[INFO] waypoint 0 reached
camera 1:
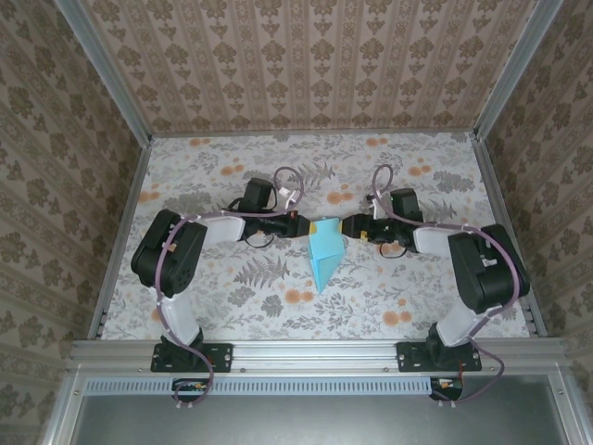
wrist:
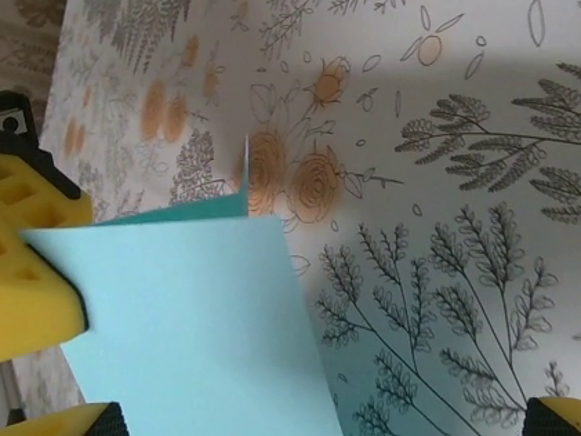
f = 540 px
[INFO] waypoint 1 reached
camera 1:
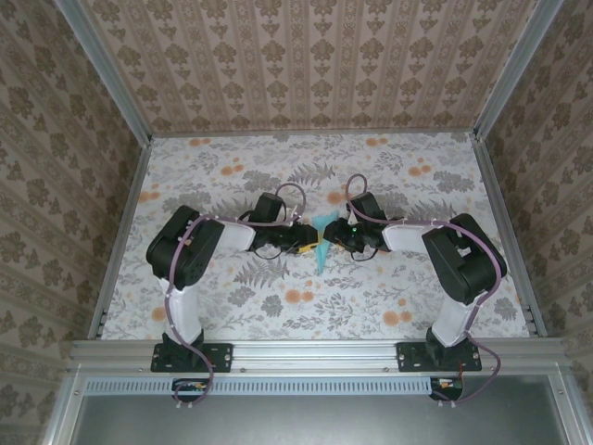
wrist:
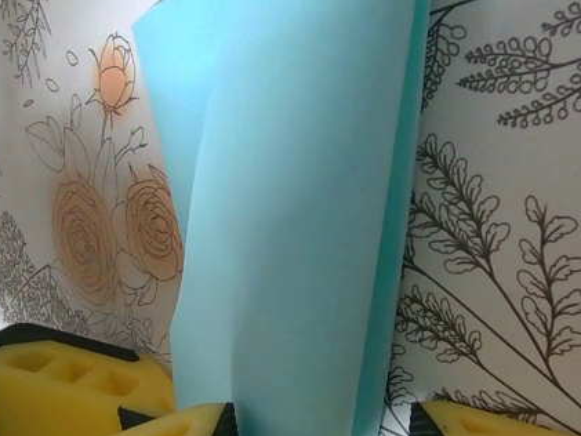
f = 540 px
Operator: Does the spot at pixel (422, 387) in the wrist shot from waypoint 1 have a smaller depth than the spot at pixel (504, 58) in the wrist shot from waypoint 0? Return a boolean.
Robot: true
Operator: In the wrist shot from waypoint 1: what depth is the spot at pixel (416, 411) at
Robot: 90 mm
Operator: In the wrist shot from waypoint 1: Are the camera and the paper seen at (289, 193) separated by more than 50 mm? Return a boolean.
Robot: true
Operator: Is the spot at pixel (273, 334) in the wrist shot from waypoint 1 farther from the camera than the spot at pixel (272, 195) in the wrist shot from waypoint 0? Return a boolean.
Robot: false
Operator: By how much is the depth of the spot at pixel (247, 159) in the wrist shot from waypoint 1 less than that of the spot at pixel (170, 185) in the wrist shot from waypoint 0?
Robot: 220 mm
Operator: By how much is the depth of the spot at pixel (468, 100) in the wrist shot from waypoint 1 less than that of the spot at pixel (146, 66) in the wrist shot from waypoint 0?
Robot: 295 mm
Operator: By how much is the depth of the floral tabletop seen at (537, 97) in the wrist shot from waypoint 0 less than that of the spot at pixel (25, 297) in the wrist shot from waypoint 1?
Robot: 80 mm
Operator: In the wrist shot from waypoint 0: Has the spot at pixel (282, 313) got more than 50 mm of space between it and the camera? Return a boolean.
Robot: true
